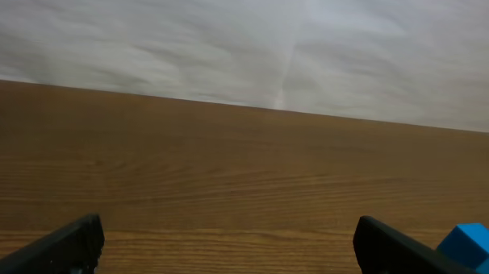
(1) how far till the fingertips are even with the blue cube
[cm] Format: JSON
Solution: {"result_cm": 8.4}
(2) Measure how far the blue cube sits above or below the gripper's centerline in the wrist view. [cm] Format: JSON Positive means down.
Solution: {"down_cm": 10.1}
(3) Would lining up on the blue cube mean heading right? Format: JSON
Solution: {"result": true}
